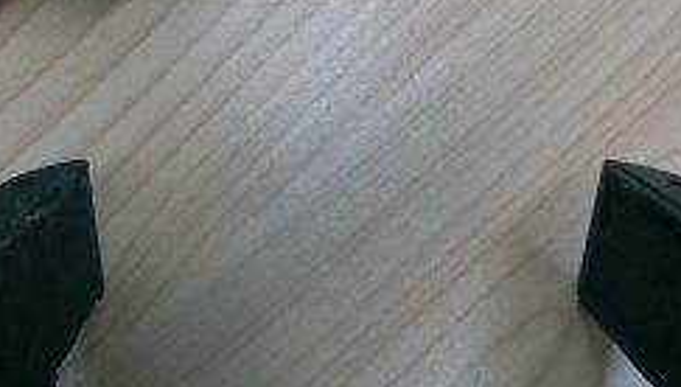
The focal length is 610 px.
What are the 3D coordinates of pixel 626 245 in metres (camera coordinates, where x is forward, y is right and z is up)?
(0.087, 0.040, -0.007)

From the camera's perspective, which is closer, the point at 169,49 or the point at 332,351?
the point at 332,351

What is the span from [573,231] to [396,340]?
1.49 inches

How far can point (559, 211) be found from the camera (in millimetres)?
111

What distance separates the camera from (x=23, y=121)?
11.0 centimetres

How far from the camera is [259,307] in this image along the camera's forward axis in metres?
0.099

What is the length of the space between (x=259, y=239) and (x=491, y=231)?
41 millimetres

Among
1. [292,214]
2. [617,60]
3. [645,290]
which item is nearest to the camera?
[645,290]

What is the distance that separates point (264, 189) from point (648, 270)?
61 mm

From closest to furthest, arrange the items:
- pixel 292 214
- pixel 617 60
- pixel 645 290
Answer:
pixel 645 290
pixel 292 214
pixel 617 60

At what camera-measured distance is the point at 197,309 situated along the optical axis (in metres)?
0.098

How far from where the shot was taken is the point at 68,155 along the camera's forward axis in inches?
4.24

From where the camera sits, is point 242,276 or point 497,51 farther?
point 497,51

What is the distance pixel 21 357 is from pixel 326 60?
0.078 m

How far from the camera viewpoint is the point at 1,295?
66 millimetres

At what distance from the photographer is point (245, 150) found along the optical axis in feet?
0.364

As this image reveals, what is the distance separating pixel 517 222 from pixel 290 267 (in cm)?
4.1

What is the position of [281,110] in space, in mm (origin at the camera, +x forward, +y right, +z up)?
(115, -11, 16)

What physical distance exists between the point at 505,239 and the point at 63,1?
99 mm

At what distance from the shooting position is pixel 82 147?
0.356 ft

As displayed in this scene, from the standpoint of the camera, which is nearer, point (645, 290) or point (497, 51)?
point (645, 290)

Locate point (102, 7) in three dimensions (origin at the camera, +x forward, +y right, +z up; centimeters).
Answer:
(12.2, -4.9, 3.8)

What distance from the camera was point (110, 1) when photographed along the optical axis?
4.83 inches
